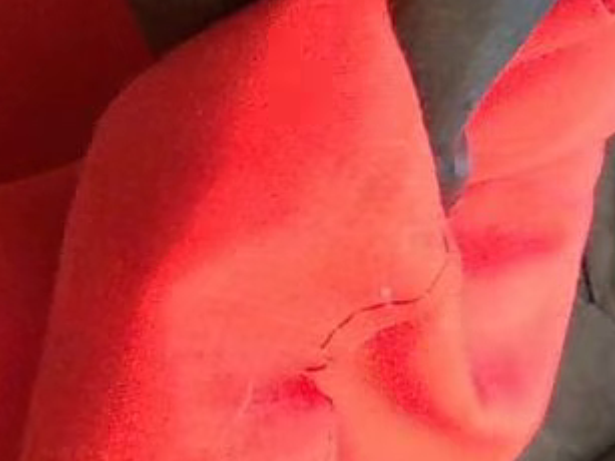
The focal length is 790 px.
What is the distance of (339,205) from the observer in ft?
0.183

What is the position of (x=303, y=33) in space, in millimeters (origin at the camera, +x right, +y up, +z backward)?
(0, 14, -55)

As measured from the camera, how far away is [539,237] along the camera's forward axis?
0.382 feet

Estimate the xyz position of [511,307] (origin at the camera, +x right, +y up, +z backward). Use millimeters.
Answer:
(28, -11, -113)

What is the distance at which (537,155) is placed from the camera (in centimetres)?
10.8

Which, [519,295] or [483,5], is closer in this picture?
[483,5]

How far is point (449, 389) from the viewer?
0.299 ft

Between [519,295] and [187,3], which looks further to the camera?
[519,295]

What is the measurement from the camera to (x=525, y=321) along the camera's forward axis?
116 mm

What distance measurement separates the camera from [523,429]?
11.6 centimetres

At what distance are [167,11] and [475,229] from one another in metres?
0.063

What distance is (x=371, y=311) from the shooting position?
0.064 meters

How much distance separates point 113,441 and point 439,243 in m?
0.029

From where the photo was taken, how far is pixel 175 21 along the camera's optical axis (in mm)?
61

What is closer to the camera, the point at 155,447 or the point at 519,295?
the point at 155,447

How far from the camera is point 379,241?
0.058 meters

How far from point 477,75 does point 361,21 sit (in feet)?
0.046

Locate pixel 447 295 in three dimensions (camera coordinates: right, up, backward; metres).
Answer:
(0.012, -0.006, -0.071)
